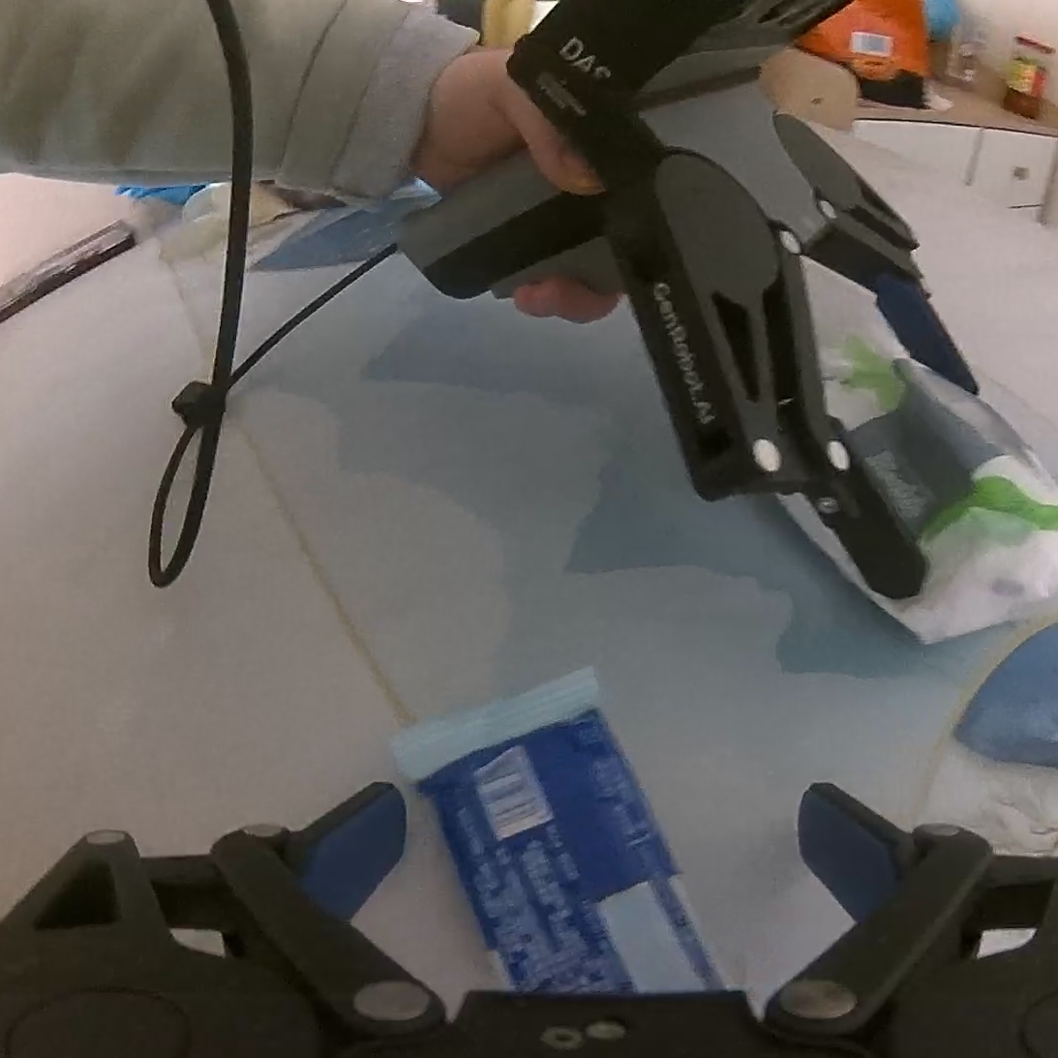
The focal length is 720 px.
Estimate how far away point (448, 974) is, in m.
0.142
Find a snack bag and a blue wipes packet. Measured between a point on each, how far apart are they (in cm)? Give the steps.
Snack bag: at (878, 39), depth ≈ 51.8 cm
Blue wipes packet: at (561, 857), depth ≈ 14.9 cm
Difference across the image ≈ 71.4 cm
Depth difference = 51.8 − 14.9 = 36.9 cm
Distance = √(difference across the image² + depth difference²) = √(71.4² + 36.9²) = 80.4 cm
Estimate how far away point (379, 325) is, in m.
0.296
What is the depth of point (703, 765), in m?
0.175
